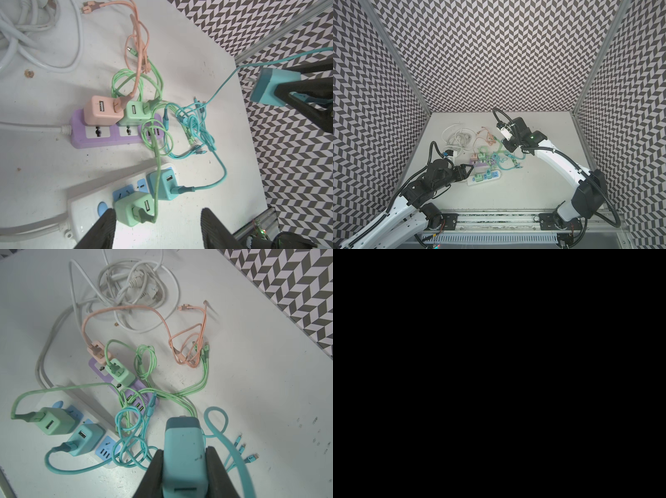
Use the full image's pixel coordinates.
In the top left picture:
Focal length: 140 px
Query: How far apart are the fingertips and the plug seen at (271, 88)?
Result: about 217mm
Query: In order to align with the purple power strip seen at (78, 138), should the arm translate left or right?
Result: left
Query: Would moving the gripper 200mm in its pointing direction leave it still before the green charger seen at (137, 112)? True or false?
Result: false
